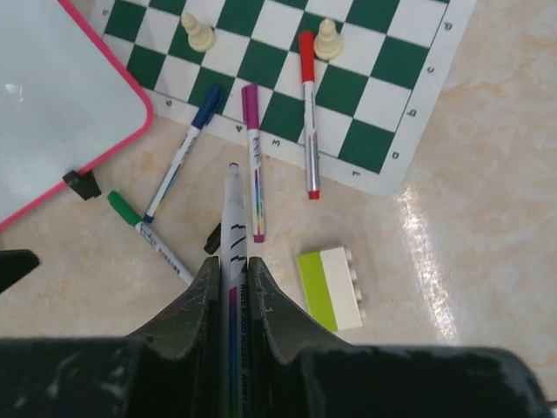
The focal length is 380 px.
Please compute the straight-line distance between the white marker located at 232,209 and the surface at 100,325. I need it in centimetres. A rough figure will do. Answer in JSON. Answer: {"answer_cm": 29}
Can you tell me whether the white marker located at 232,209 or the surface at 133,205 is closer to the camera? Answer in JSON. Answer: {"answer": "white marker located at 232,209"}
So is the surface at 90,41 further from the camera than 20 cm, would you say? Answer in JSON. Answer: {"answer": true}
